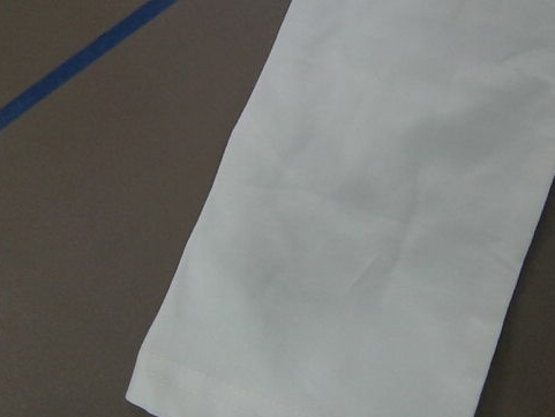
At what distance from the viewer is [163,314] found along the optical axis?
21.2cm

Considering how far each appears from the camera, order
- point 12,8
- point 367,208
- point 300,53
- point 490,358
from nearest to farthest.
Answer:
point 490,358 → point 367,208 → point 300,53 → point 12,8

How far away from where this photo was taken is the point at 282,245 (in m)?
0.210

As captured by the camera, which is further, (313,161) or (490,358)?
(313,161)

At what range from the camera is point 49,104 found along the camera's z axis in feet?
0.816

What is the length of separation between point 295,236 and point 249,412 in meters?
0.066

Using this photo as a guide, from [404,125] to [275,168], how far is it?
0.055m

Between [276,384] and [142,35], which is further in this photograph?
[142,35]

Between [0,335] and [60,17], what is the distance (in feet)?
0.484

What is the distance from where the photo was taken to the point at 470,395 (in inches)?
7.15

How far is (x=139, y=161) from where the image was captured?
0.233 m

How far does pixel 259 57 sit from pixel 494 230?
0.123 metres

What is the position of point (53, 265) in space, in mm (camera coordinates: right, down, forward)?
(-92, 23, 227)

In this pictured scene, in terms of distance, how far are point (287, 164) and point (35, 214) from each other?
11.0cm

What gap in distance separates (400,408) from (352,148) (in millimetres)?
98

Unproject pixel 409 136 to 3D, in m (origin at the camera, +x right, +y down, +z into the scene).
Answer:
(0.052, -0.029, 0.211)

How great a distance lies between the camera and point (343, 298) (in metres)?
0.198

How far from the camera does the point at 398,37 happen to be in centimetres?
22.4

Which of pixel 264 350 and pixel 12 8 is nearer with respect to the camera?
pixel 264 350

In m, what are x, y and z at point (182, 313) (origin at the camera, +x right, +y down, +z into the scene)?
(-0.036, 0.040, 0.210)

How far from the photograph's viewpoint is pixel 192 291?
0.696 ft

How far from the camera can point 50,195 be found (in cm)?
23.6

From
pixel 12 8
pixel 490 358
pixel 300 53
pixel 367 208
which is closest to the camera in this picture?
pixel 490 358
